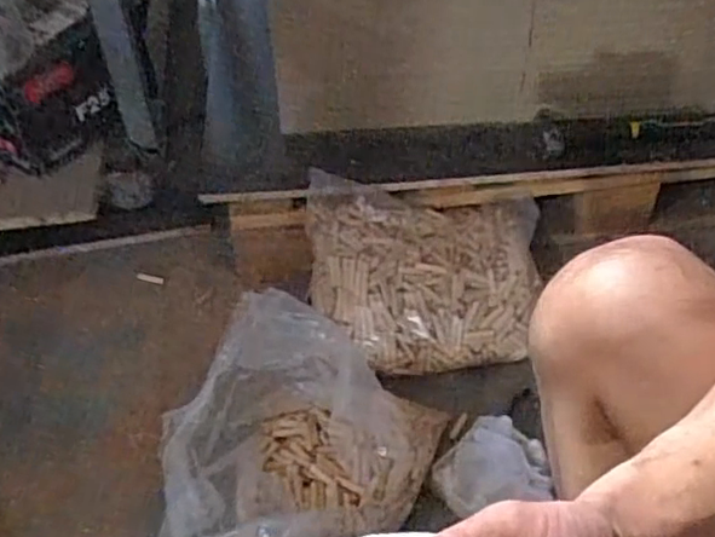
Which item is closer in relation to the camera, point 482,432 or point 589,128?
point 482,432

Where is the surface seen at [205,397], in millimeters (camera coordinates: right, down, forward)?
(-155, 133, 780)

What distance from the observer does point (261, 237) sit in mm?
1008

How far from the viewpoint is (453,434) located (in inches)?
34.26

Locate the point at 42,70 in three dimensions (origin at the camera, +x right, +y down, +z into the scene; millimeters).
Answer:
(-372, -236, 918)

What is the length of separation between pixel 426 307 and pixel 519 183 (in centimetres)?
23.3

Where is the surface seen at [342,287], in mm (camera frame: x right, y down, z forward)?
(-16, 23, 907)

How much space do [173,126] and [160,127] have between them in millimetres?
19

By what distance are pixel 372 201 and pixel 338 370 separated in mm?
272

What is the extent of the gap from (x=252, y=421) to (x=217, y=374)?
9.6 cm

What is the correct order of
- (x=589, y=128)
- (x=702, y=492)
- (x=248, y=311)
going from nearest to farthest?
(x=702, y=492) → (x=248, y=311) → (x=589, y=128)

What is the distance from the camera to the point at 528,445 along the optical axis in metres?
0.816

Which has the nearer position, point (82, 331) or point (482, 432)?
point (482, 432)

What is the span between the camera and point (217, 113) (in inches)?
42.09

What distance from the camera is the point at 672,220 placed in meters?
1.091

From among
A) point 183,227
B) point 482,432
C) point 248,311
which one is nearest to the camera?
point 248,311

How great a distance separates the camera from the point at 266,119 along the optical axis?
1058mm

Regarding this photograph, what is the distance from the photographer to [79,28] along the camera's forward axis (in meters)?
0.934

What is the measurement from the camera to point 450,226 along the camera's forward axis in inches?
38.77

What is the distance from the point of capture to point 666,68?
1047mm

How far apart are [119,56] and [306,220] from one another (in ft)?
1.038

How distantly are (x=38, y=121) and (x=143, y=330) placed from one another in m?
0.302

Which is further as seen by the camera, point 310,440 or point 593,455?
point 310,440
